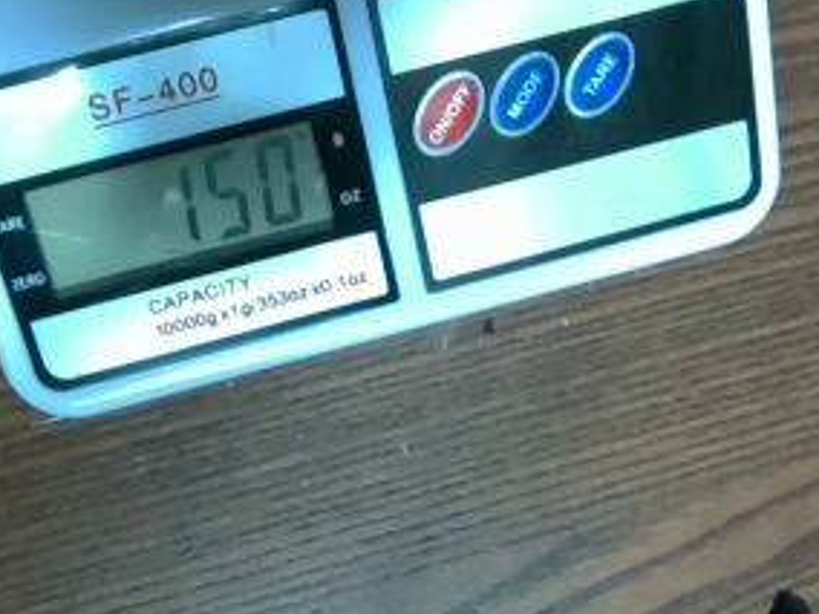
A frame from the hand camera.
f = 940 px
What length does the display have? Best guess, 5.1 cm.
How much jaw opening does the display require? 1.9 cm wide.
